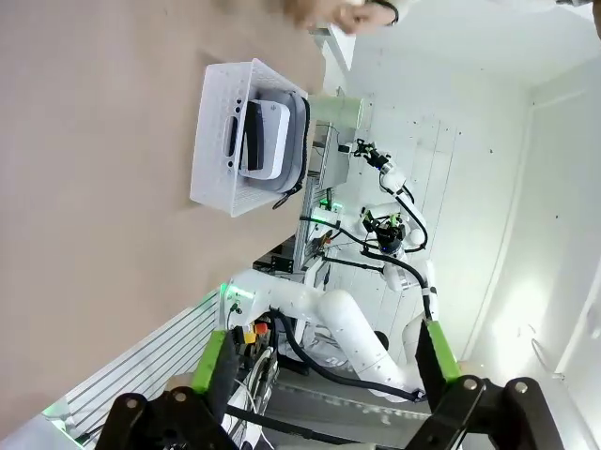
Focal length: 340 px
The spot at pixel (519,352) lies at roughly 8 feet from the camera.
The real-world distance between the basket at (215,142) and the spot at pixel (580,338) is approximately 8 feet.
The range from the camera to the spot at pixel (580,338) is 5 feet.
